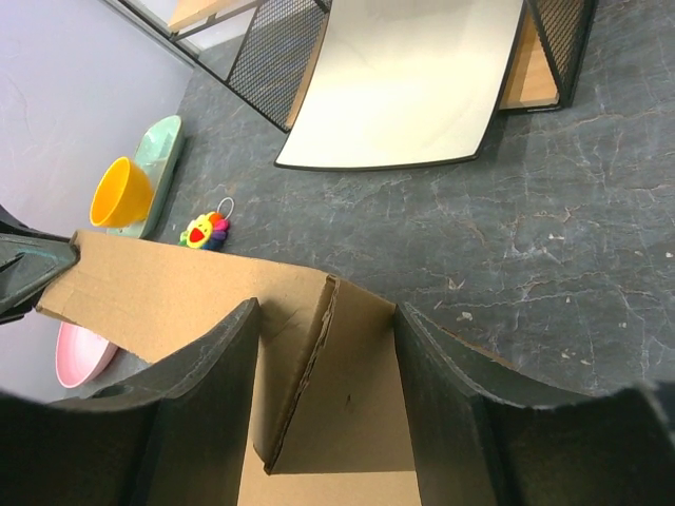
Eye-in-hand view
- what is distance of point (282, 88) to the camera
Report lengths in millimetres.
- 463 mm.
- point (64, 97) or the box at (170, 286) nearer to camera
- The box at (170, 286).
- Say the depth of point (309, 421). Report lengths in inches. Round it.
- 5 in.
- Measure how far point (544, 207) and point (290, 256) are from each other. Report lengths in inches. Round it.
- 9 in.
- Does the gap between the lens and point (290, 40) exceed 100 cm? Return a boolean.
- False
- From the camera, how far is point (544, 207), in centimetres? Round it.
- 27 cm.
